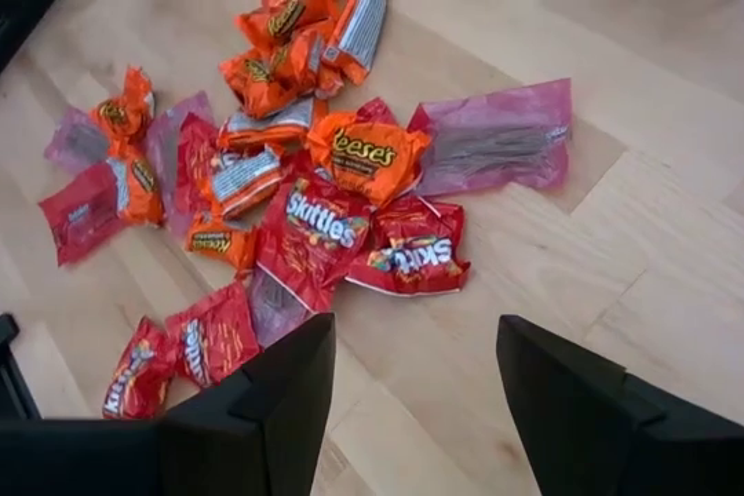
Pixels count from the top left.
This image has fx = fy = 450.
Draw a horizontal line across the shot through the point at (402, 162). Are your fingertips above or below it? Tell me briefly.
In the shot, the fingertips are below the point at (402, 162).
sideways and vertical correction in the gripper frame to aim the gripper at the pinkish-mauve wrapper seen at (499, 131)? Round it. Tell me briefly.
Go 6 centimeters right and 3 centimeters up.
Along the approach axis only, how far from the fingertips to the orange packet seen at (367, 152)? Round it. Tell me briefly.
17 centimeters along the approach axis.
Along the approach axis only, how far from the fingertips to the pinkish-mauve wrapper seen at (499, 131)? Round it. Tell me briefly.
17 centimeters along the approach axis.
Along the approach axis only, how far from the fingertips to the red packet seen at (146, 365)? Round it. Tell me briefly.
16 centimeters along the approach axis.
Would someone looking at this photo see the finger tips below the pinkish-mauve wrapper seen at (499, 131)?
Yes.
